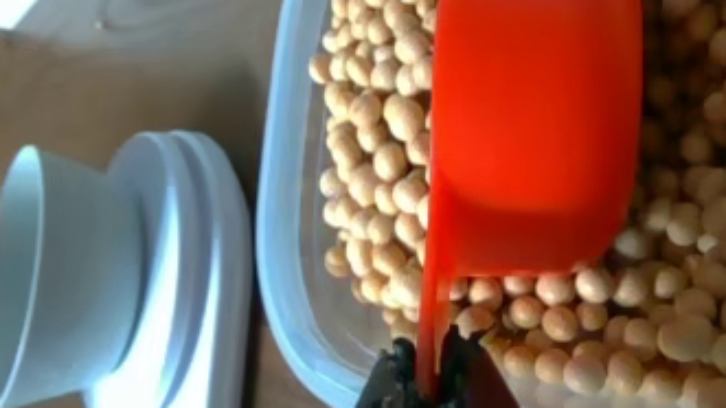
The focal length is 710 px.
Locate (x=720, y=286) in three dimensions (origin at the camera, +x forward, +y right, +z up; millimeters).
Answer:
(96, 50, -11)

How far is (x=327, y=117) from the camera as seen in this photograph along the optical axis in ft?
0.53

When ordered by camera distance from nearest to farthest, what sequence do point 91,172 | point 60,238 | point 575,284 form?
point 575,284 → point 60,238 → point 91,172

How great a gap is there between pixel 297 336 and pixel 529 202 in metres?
0.07

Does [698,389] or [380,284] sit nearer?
[698,389]

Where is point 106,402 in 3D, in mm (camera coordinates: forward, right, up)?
(343, -117, -91)

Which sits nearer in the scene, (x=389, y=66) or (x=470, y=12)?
(x=470, y=12)

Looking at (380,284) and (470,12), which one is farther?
(380,284)

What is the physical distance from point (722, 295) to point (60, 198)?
27.2 centimetres

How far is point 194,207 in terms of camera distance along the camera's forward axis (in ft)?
1.02

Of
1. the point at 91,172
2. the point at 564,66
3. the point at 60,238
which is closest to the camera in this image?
the point at 564,66

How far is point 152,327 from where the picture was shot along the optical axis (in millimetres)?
310

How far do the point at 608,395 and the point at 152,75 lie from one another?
0.43 meters

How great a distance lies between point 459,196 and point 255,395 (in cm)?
23.5

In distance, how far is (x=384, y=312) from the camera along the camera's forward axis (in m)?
0.14

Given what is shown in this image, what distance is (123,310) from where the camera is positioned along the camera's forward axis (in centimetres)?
31.4

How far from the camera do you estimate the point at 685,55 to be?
106mm

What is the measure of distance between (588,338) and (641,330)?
11 mm

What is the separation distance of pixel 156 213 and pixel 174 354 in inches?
2.44

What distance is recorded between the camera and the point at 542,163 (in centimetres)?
9.3

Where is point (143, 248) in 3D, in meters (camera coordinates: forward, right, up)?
(0.325, -0.096, -0.019)

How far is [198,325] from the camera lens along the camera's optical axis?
11.97 inches

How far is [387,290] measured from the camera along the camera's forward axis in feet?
0.47
